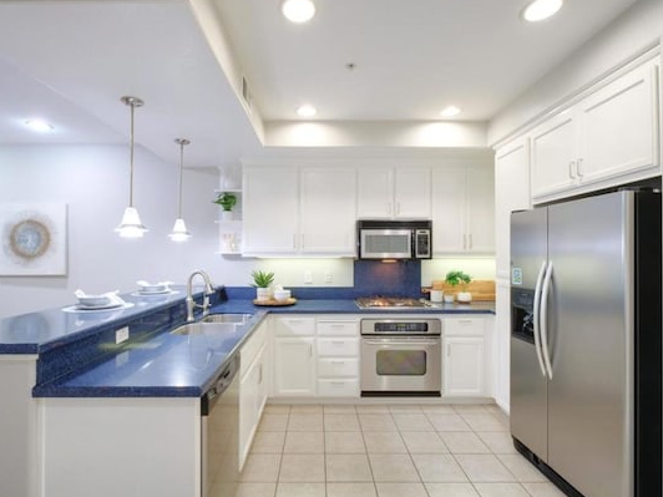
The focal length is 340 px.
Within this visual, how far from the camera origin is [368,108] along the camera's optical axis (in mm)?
2899

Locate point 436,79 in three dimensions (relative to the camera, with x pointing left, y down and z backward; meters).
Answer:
(-0.73, -1.18, -2.44)

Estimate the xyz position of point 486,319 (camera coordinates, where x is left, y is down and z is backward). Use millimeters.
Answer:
(-1393, 645, -3172)

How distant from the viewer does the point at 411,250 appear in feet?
11.2

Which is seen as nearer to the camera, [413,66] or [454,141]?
[413,66]

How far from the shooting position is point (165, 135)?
2665 mm

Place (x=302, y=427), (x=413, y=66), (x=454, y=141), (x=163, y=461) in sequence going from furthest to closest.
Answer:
(x=454, y=141)
(x=302, y=427)
(x=413, y=66)
(x=163, y=461)

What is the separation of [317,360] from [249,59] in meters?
2.45

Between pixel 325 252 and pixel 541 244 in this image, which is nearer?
pixel 541 244

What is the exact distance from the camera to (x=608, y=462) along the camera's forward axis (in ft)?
5.52

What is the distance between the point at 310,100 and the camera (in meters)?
2.71

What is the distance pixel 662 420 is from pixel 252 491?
2072 millimetres

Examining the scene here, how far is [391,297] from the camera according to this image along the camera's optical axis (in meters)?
3.81

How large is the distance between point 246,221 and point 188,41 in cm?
209

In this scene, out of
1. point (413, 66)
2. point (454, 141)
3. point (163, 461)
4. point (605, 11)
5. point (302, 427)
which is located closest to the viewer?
point (163, 461)

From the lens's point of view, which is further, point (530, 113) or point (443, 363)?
point (443, 363)

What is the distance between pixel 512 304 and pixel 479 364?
99cm

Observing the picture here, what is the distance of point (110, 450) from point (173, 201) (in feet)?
9.70

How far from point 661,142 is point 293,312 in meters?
2.58

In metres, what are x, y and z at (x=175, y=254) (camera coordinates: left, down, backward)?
(1.76, 0.07, -3.75)

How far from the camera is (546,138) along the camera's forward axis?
95.1 inches

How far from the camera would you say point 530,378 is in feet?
7.35

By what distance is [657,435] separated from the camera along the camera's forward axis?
1.62 meters
